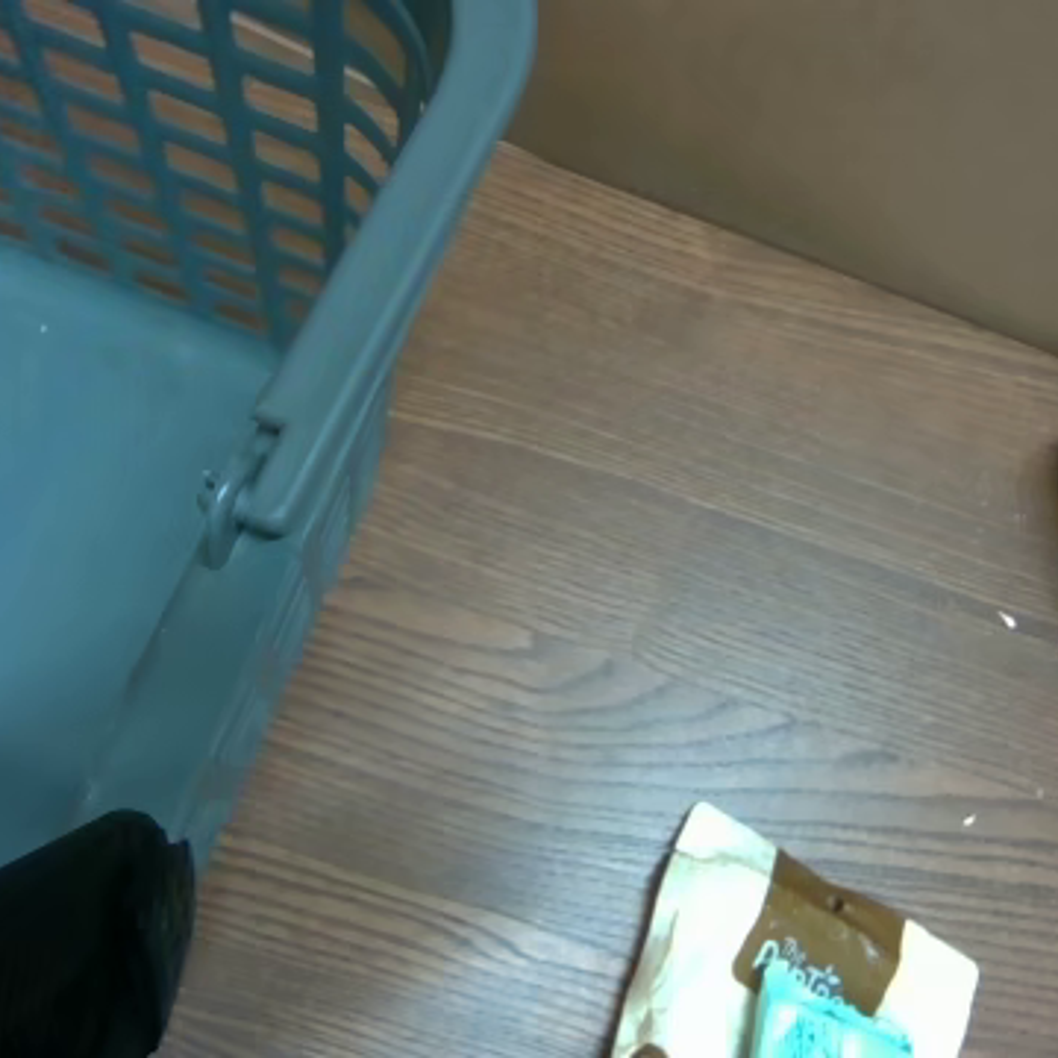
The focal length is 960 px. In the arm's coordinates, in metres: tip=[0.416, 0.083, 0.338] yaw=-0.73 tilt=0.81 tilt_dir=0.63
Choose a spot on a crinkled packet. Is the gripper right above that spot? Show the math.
Crinkled packet: pixel (745, 912)
Spot straight below the gripper: (462, 859)
Gap right in the image ≈ 0.122 m
Gap up in the image ≈ -0.021 m
Image right, in the arm's axes = (cos(yaw), sin(yaw)) = (cos(-0.73), sin(-0.73)) = (0.745, -0.667)
Image up, in the arm's axes = (-sin(yaw), cos(yaw)) = (0.667, 0.745)
Move = gap right · image right + gap up · image up = 0.122 · (0.745, -0.667) + (-0.021) · (0.667, 0.745) = (0.077, -0.097) m
Target = tip + move = (0.416, 0.083) + (0.077, -0.097) = (0.493, -0.014) m
Length of the move = √(0.077² + (-0.097)²) = 0.124 m
Lined up (within 0.02 m)? 0.124 ≥ 0.02, so no
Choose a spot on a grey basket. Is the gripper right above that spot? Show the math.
Grey basket: pixel (60, 274)
Spot straight below the gripper: (462, 859)
Gap right in the image ≈ -0.195 m
Gap up in the image ≈ 0.245 m
Image right, in the arm's axes = (cos(yaw), sin(yaw)) = (cos(-0.73), sin(-0.73)) = (0.745, -0.667)
Image up, in the arm's axes = (-sin(yaw), cos(yaw)) = (0.667, 0.745)
Move = gap right · image right + gap up · image up = -0.195 · (0.745, -0.667) + 0.245 · (0.667, 0.745) = (0.018, 0.313) m
Target = tip + move = (0.416, 0.083) + (0.018, 0.313) = (0.434, 0.396) m
Length of the move = √(0.018² + 0.313²) = 0.314 m
Lined up (within 0.02 m)? 0.314 ≥ 0.02, so no
